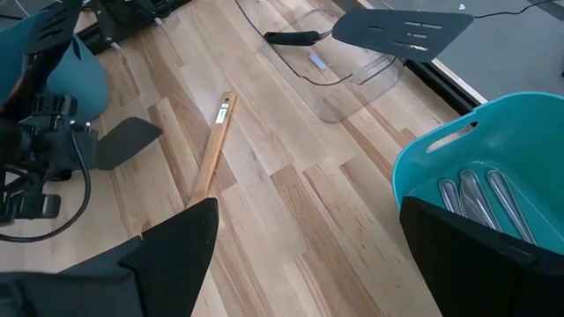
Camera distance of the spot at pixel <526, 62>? 134.0 cm.
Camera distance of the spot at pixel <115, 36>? 61.5 cm.
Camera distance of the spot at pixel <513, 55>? 136.8 cm.
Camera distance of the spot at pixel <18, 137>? 33.6 cm.
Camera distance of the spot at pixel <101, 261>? 6.0 cm.
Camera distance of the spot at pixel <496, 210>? 34.1 cm.
